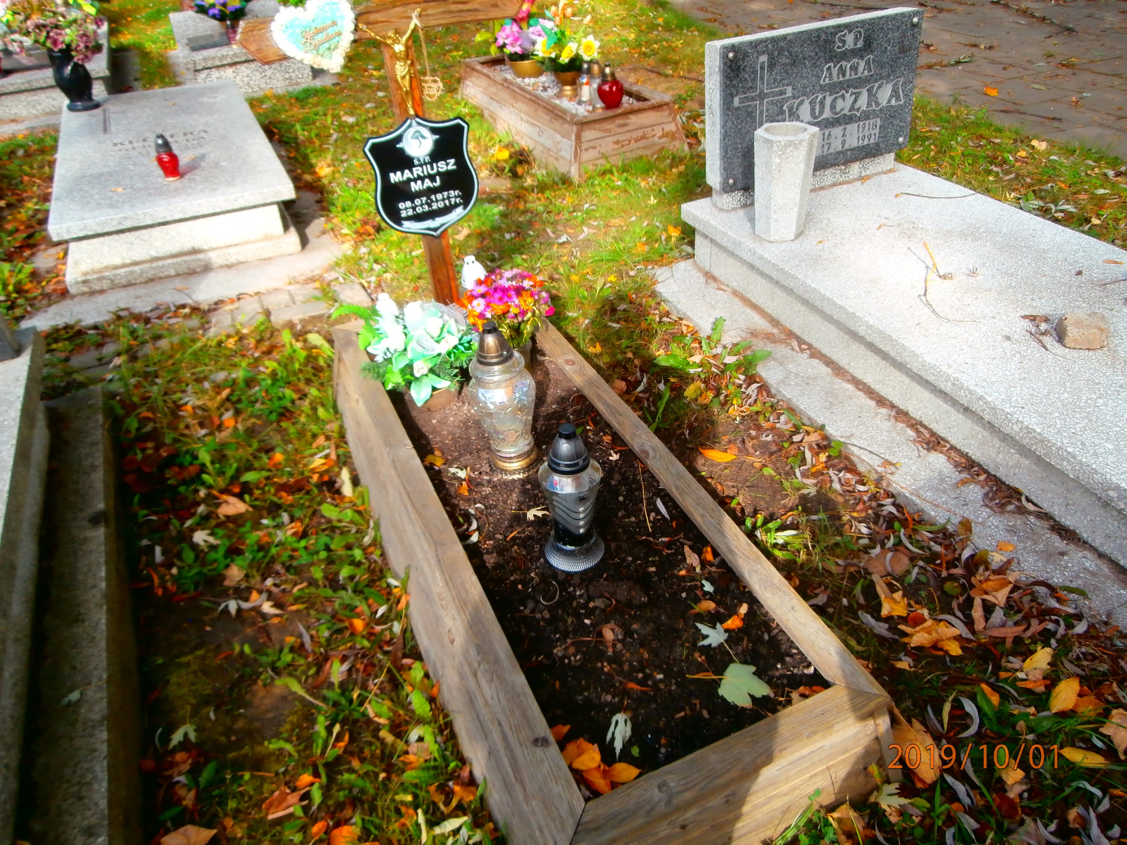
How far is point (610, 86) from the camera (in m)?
4.369
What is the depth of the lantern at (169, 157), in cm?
398.0
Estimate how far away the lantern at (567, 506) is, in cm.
167.0
